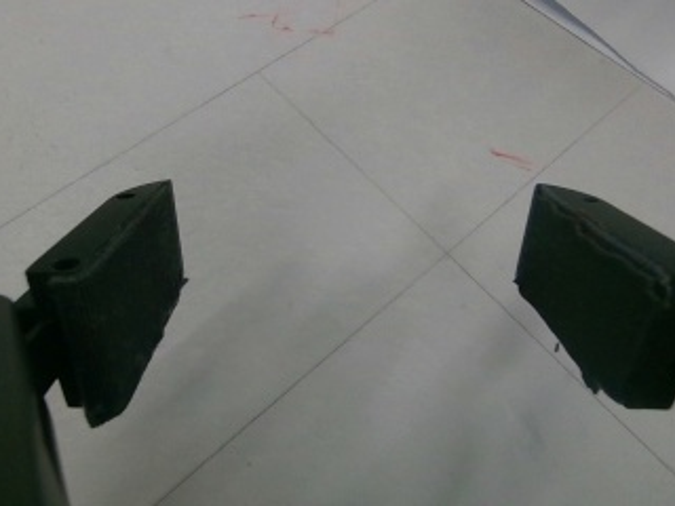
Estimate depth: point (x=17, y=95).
Point (x=17, y=95) sits about 15.3 cm away.
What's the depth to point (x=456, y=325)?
About 12.8 cm.
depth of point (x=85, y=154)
Depth: 14.5 cm.
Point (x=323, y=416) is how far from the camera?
11.7 cm, roughly.
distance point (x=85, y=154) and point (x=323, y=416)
I get 11.1 cm.
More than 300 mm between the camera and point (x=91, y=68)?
No.
